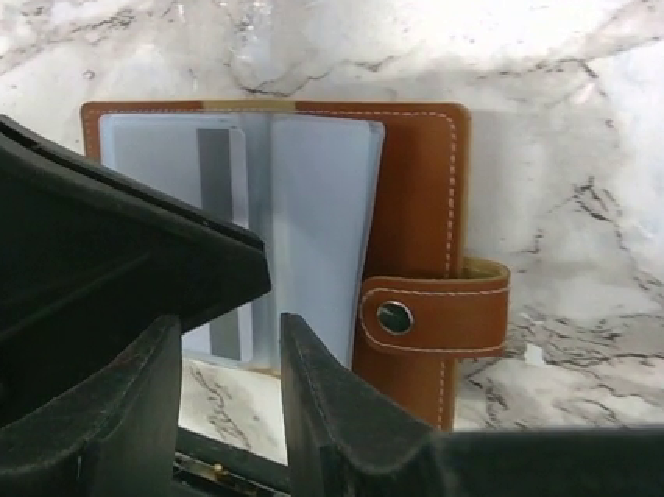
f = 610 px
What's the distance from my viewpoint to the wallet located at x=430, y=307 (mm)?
153
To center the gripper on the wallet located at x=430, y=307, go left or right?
right
